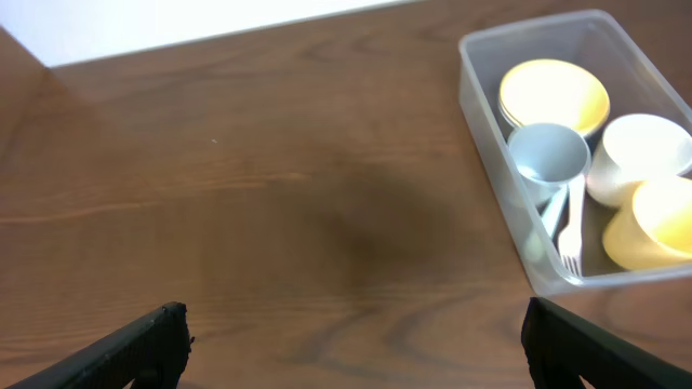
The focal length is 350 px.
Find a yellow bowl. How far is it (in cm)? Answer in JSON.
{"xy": [551, 92], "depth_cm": 43.1}
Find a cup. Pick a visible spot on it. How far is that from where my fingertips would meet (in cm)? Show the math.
Where the fingertips would meet: at (345, 319), depth ≈ 9.5 cm
Cup: at (642, 152), depth ≈ 34.2 cm
Forward = object depth - fingertip depth = 34.2 - 9.5 = 24.7 cm
Right of the fingertips ≈ 29.0 cm
Down from the fingertips ≈ -7.6 cm
Straight-line distance = √(forward² + right² + down²) = √(24.7² + 29.0² + (-7.6)²) = 38.8 cm
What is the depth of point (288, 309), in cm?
39.7
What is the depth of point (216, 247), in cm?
44.6
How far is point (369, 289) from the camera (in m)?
0.397
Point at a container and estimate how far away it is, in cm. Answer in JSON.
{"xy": [580, 37], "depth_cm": 43.2}
